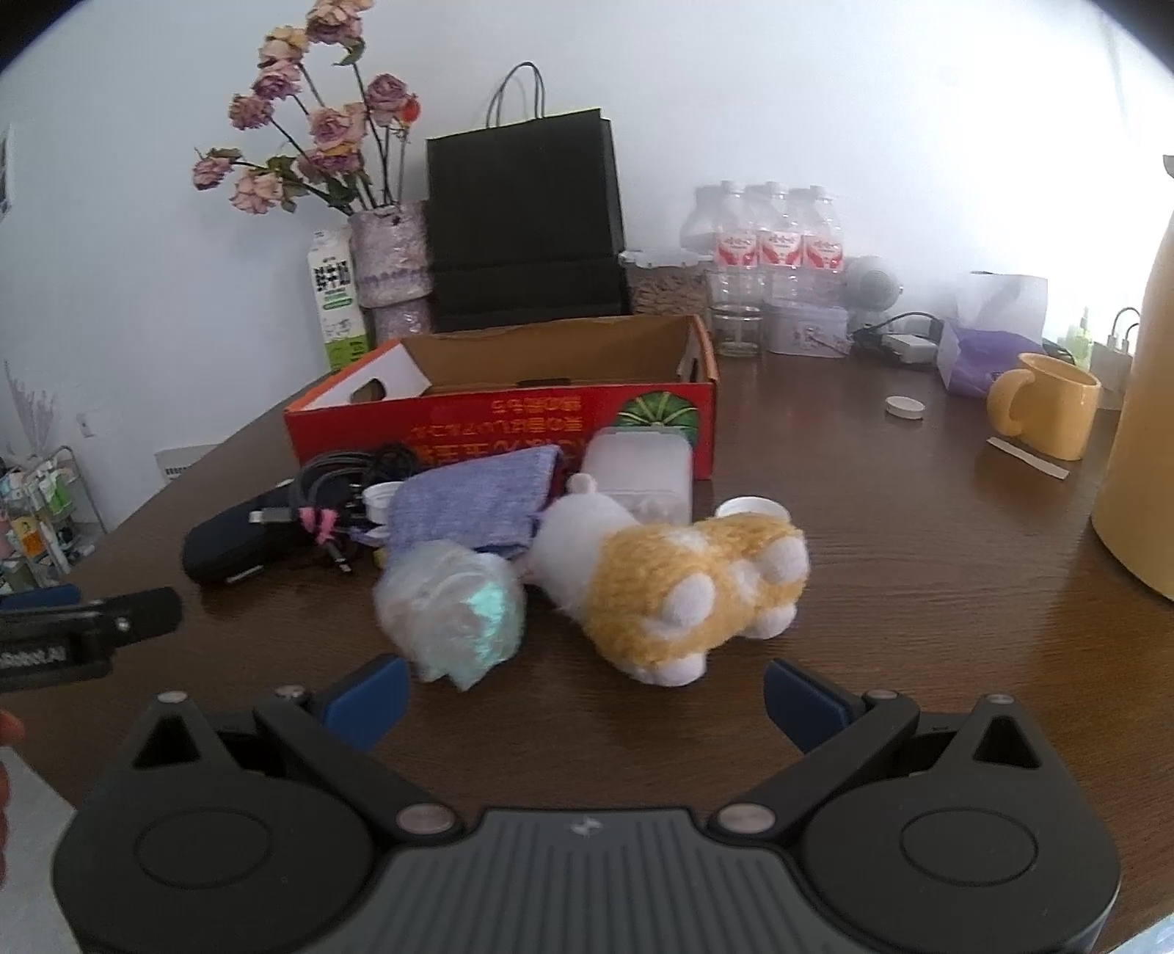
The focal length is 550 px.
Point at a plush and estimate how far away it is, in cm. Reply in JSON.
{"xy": [654, 594], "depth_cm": 19.7}
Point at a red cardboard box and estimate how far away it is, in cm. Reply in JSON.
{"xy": [462, 395], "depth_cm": 36.5}
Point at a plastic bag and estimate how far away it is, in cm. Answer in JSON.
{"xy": [450, 607], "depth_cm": 20.6}
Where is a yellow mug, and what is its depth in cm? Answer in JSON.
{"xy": [1045, 402], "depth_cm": 35.5}
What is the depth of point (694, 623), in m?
0.20
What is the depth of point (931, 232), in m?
0.60
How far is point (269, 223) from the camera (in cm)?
76.2
